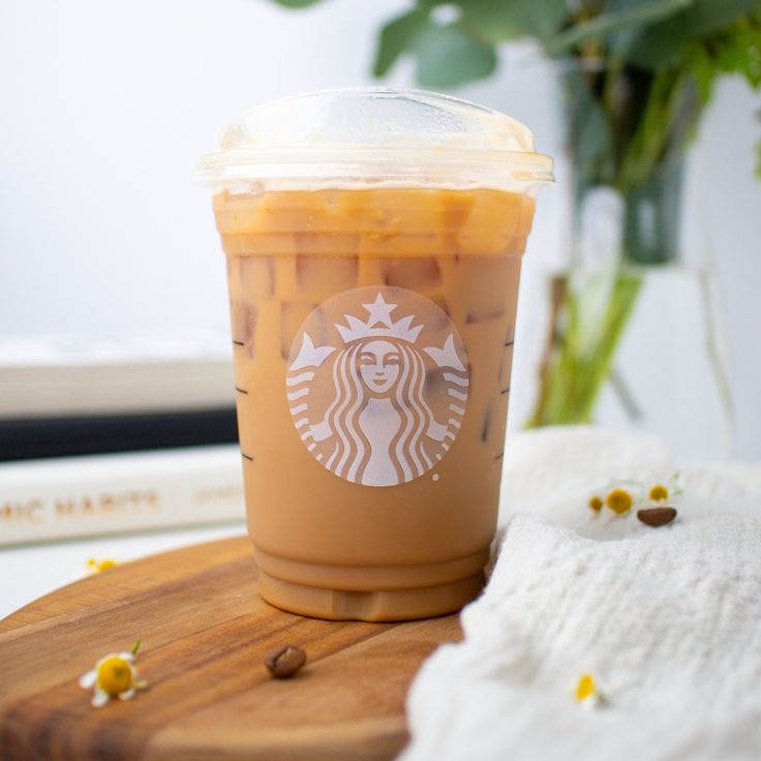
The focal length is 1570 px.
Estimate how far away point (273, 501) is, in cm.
46.7
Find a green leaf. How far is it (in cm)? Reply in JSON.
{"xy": [451, 56], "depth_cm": 71.7}
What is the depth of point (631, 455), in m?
0.588
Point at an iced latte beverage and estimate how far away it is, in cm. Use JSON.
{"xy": [371, 341], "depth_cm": 44.4}
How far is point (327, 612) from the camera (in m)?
0.465
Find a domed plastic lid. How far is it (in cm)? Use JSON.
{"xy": [377, 144], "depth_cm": 44.3}
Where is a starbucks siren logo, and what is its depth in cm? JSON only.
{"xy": [377, 386], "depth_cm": 44.5}
